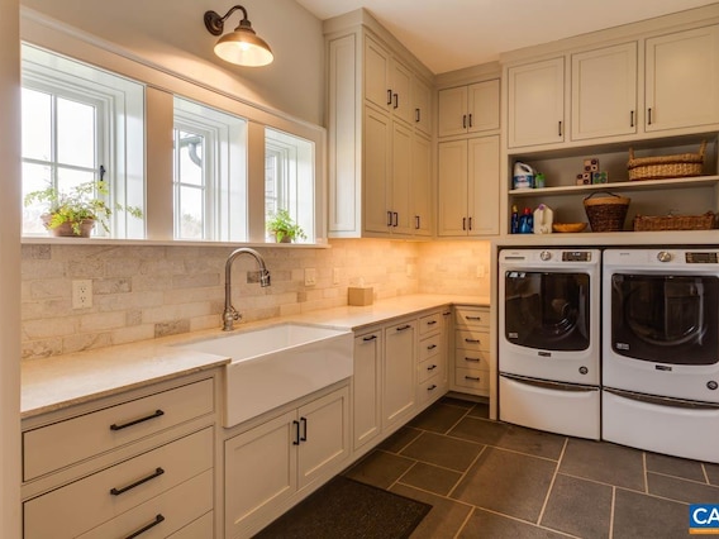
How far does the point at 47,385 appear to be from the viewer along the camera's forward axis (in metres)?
1.33

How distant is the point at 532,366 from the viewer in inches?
126

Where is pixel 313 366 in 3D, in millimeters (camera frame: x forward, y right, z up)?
(2125, -223, -465)

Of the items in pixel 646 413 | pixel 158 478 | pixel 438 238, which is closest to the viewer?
pixel 158 478

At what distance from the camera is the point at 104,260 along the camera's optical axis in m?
1.85

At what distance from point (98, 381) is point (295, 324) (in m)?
1.31

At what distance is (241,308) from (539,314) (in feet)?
6.72

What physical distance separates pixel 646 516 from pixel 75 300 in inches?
108

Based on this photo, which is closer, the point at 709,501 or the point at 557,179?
the point at 709,501

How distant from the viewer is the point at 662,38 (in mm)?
2979

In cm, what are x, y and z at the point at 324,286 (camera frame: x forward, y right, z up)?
(319, -25, -12)

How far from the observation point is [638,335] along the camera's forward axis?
2.84 metres

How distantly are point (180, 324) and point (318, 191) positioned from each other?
4.39 feet

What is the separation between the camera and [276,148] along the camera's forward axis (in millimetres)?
2913

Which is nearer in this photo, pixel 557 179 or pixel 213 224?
pixel 213 224

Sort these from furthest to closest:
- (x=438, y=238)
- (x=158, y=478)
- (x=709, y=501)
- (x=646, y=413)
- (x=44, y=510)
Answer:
(x=438, y=238) → (x=646, y=413) → (x=709, y=501) → (x=158, y=478) → (x=44, y=510)

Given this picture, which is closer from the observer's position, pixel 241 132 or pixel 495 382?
pixel 241 132

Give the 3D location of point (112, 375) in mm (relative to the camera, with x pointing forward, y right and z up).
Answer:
(1446, -813, -347)

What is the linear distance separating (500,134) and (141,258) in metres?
2.91

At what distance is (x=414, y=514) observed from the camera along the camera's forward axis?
2124 mm

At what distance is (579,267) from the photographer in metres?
3.01

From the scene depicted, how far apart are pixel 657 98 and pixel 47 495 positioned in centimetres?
381

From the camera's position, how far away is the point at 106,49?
1.78m
